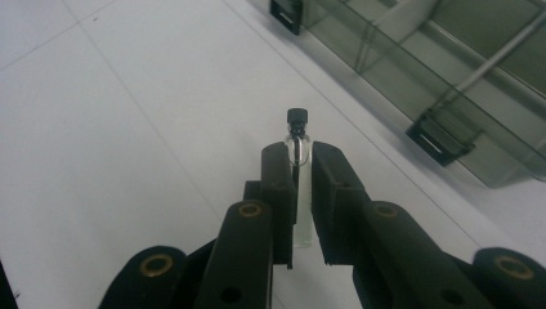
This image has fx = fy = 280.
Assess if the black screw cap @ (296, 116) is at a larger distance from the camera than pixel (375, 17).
No.
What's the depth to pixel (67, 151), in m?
Around 0.171m.
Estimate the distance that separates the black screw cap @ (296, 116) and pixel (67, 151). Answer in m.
Around 0.156m.
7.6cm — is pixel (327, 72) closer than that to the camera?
No.
